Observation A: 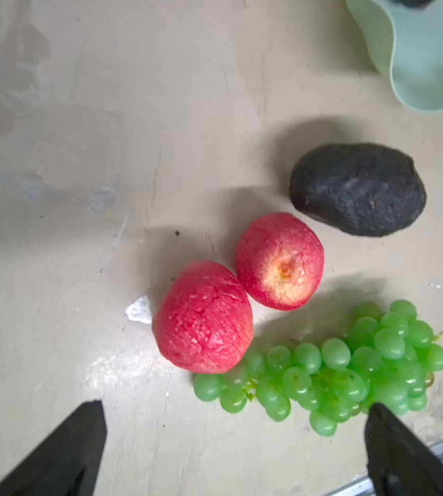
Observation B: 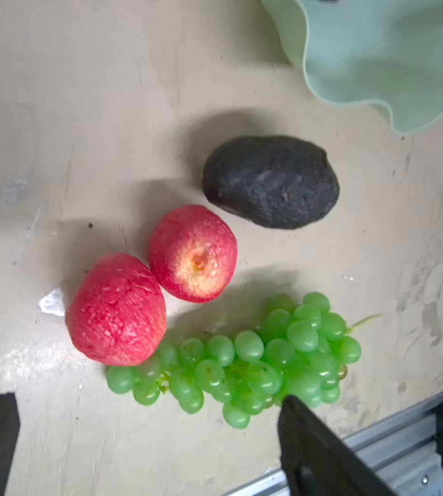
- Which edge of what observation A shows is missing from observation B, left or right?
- left
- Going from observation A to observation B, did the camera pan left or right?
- right
